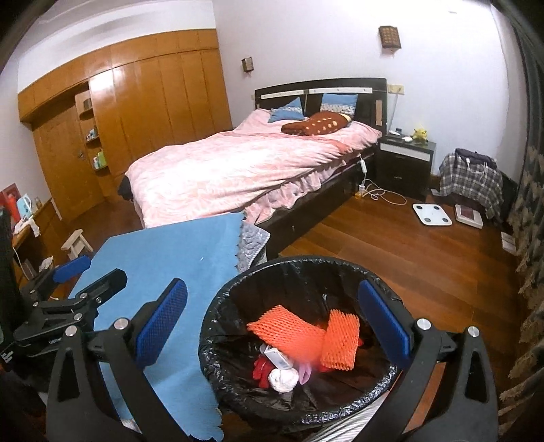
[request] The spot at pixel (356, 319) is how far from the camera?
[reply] 0.363 m
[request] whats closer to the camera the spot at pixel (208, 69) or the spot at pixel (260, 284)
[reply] The spot at pixel (260, 284)
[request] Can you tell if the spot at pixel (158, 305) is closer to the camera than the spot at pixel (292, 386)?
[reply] Yes
